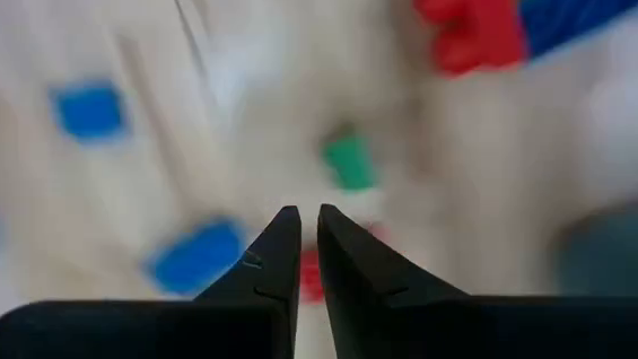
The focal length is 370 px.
Input: After a horizontal flip (left swapped with right), which half of the image would the blue block at (87, 101) be in, left or right?
Output: Right
Input: To bring the blue block at (87, 101) horizontally closer to the small green block at (346, 154), is moving it leftward in the image the wrong way?
Output: Yes
